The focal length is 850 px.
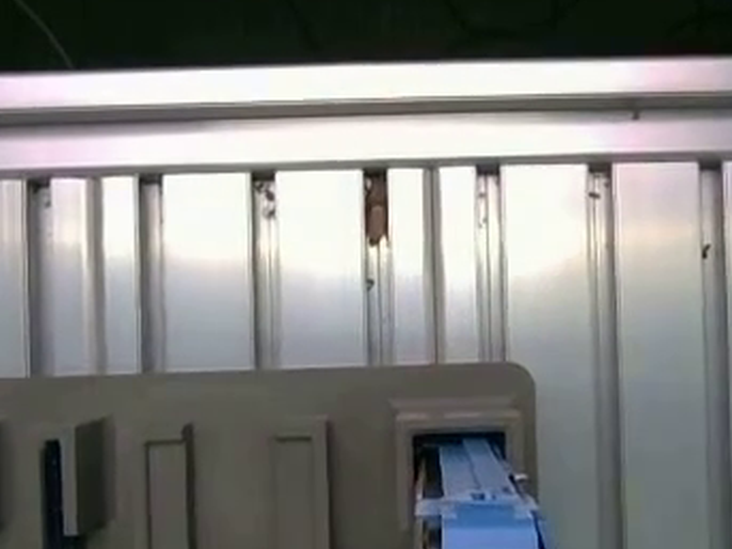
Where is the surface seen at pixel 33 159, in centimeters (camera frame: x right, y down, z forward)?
(-11.8, -4.1, 31.3)

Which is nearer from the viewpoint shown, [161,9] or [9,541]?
[9,541]

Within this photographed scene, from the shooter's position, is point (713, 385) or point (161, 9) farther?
point (161, 9)

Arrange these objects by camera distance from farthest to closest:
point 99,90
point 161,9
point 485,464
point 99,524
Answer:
point 161,9 > point 99,90 > point 99,524 > point 485,464

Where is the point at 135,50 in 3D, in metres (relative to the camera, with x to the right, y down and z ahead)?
(-0.302, -0.294, 1.160)

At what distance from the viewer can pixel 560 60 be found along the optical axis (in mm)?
299

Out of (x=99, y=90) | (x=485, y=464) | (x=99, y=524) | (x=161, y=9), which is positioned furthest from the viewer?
(x=161, y=9)

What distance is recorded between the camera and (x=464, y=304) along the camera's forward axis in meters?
0.30

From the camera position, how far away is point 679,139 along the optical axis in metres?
0.30

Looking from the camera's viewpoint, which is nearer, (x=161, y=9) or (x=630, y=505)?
(x=630, y=505)

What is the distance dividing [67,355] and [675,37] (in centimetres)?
100.9

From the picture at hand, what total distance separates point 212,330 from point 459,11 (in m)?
0.92

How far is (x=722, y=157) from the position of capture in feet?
0.98

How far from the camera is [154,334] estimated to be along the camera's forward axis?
0.31 m

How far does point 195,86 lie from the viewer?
1.017ft

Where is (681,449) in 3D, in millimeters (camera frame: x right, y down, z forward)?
(112, 62, 291)

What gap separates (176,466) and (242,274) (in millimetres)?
70

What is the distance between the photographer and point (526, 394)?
29.0cm

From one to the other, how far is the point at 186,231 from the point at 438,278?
9.1 cm

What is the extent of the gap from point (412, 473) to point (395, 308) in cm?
6.7

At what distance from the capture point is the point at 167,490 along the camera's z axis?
285 mm

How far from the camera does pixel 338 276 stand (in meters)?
0.30

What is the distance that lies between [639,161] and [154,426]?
19.3 cm
